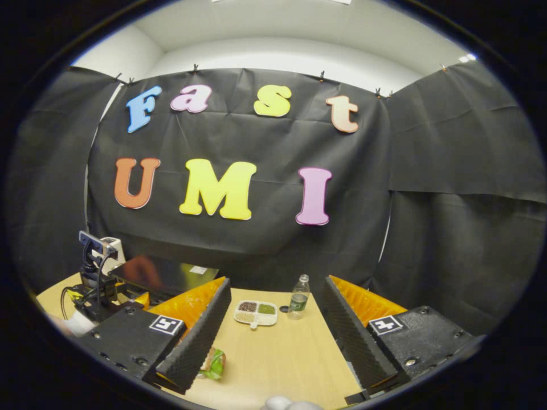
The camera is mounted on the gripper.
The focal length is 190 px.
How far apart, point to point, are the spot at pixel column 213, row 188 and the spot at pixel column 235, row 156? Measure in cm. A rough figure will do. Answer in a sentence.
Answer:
My estimate is 18 centimetres.
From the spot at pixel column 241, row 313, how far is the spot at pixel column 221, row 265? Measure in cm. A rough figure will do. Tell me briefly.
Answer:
Best guess: 29 centimetres.
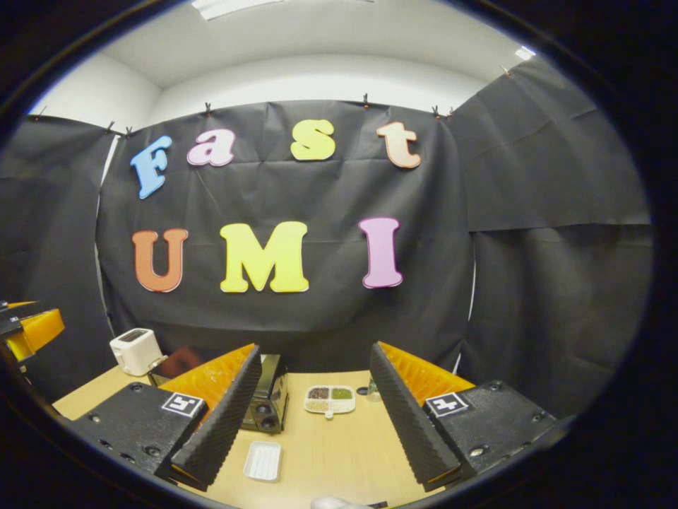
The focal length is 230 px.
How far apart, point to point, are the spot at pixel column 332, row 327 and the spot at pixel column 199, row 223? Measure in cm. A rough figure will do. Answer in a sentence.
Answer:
My estimate is 66 centimetres.
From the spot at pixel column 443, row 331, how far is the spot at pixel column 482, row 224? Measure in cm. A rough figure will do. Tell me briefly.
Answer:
Best guess: 51 centimetres.
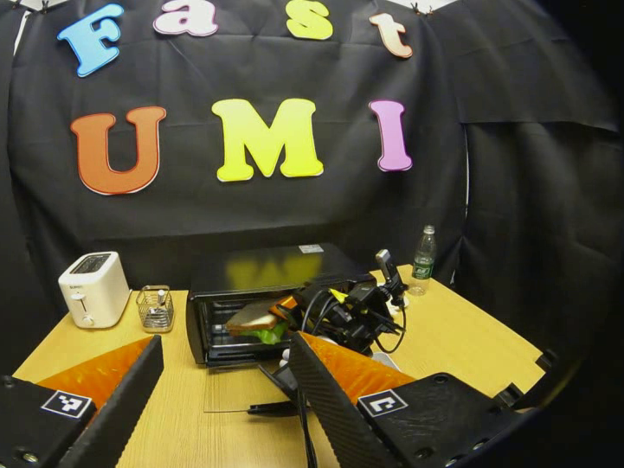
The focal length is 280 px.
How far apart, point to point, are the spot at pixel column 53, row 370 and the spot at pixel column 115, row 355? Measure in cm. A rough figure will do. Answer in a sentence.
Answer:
My estimate is 47 centimetres.
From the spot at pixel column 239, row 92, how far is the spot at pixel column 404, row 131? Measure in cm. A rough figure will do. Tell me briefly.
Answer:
Best guess: 57 centimetres.
